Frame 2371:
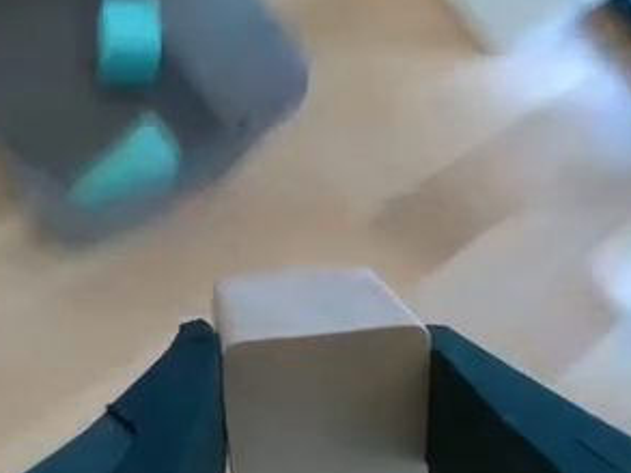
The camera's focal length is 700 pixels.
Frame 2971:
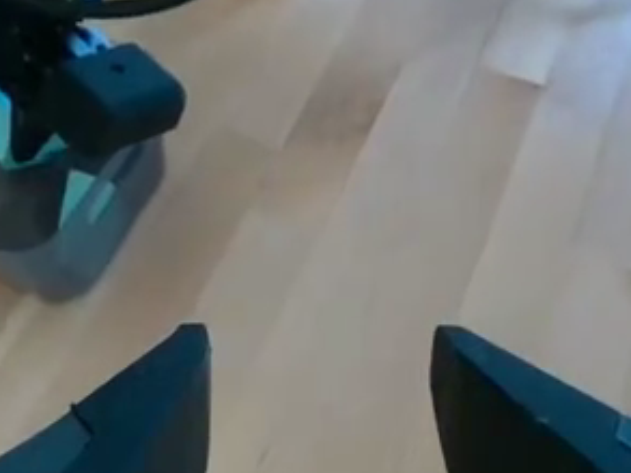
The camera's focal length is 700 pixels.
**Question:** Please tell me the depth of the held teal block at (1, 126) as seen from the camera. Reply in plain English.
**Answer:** 38.7 centimetres, roughly.

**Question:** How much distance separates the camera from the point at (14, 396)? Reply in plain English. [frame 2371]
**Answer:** Its depth is about 30.1 centimetres.

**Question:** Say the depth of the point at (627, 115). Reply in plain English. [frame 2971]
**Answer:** 49.0 centimetres.

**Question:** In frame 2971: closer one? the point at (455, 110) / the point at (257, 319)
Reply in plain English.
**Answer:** The point at (257, 319), by the look of it.

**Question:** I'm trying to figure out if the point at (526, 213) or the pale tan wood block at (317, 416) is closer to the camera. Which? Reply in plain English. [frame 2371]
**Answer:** Closer: the pale tan wood block at (317, 416)

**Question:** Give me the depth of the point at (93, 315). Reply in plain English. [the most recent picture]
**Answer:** Somewhere near 40.1 centimetres.

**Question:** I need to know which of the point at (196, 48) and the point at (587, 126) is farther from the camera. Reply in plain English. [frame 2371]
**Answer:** My answer is the point at (587, 126).

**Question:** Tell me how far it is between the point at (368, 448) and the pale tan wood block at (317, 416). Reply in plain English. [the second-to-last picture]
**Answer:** Looks like 1.0 centimetres.

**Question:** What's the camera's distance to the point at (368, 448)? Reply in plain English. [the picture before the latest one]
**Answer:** It's 10.5 centimetres away.

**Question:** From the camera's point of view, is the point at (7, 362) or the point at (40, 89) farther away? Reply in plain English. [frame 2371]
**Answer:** The point at (40, 89) is farther.

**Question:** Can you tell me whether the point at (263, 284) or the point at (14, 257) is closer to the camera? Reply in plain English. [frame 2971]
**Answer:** The point at (14, 257) is closer.

